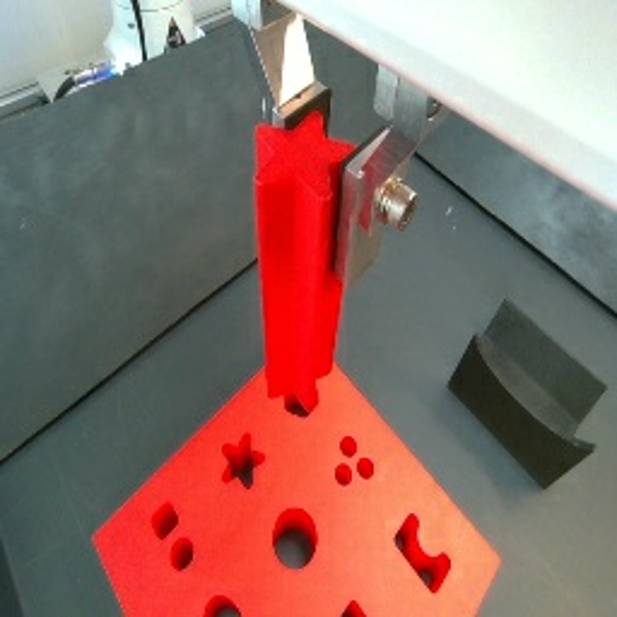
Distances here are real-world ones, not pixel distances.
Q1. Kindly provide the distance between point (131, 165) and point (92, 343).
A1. roughly 14.9 centimetres

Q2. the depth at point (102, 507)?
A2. It's 34.8 centimetres away.

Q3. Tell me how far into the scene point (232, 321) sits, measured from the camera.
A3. Maybe 45.3 centimetres.

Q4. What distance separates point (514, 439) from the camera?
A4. Close to 37.9 centimetres.

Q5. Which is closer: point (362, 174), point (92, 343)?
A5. The nearer one is point (362, 174).

